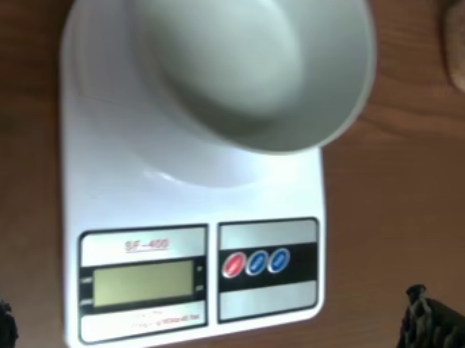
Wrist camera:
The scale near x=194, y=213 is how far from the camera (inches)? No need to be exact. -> 9 inches
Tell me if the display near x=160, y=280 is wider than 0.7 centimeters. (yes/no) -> yes
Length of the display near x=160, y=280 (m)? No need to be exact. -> 0.05 meters
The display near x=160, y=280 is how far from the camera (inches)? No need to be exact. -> 9 inches
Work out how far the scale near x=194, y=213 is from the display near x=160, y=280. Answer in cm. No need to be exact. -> 4 centimeters
